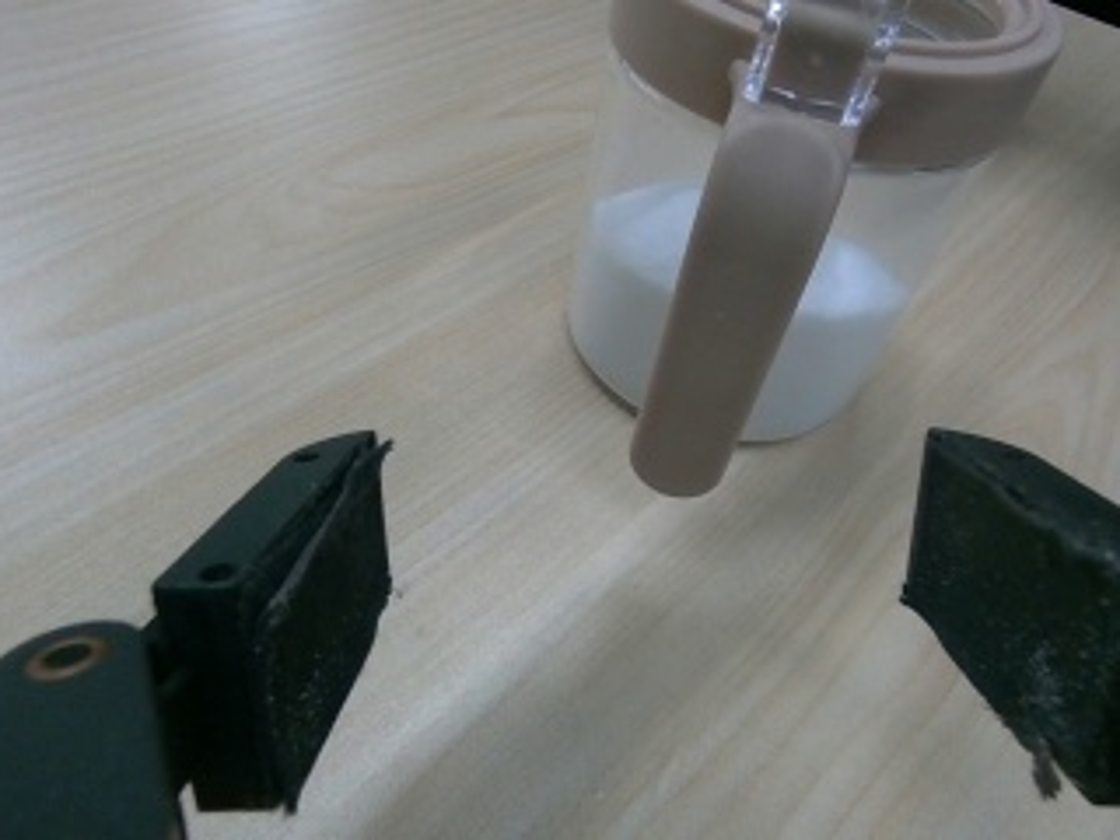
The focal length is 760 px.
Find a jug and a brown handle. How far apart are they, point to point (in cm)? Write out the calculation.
Jug: pixel (747, 278), depth ~ 10.9 cm
Brown handle: pixel (775, 183), depth ~ 10.2 cm
Difference in the image plane ~ 1.2 cm
Depth difference = 10.9 - 10.2 = 0.7 cm
Straight-line distance = sqrt(difference in the image plane**2 + depth difference**2) = sqrt(1.2**2 + 0.7**2) = 1.4 cm
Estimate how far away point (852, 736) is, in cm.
14.0
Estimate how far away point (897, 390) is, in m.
0.204
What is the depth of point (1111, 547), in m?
0.069
